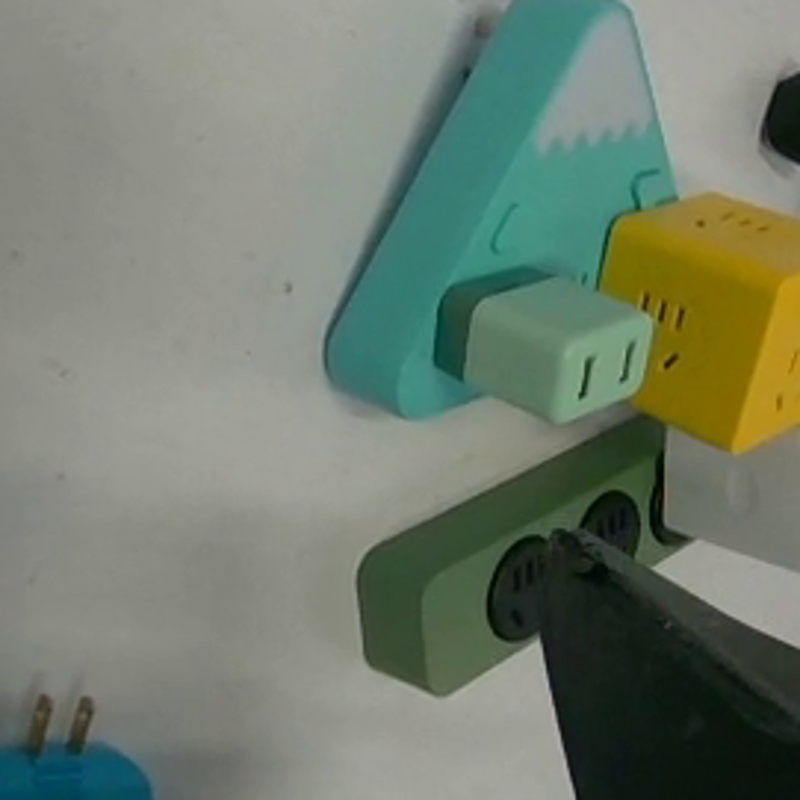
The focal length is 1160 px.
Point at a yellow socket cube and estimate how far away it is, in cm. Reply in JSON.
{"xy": [751, 293], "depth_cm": 32.9}
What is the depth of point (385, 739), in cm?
40.2
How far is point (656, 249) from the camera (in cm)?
35.1
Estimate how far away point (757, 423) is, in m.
0.349
